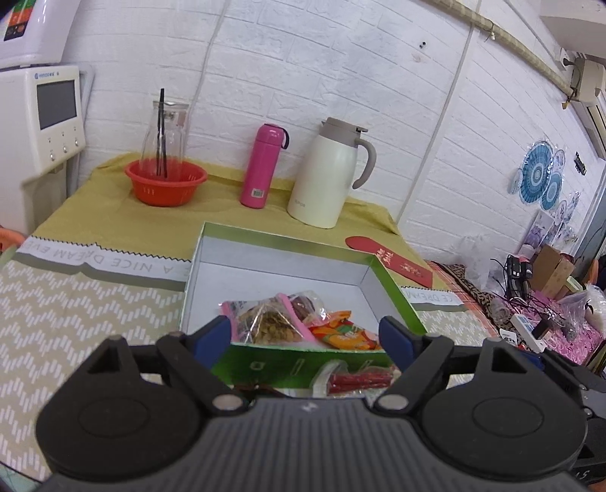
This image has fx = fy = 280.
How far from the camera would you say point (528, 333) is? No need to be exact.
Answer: 68 centimeters
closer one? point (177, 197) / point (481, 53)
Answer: Point (177, 197)
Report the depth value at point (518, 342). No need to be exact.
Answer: 65 centimeters
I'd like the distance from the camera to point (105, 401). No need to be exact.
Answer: 5 centimeters
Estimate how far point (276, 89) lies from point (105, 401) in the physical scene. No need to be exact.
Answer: 70 centimeters
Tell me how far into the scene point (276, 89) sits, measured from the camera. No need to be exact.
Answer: 60 centimeters
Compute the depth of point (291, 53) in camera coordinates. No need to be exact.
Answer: 55 centimeters
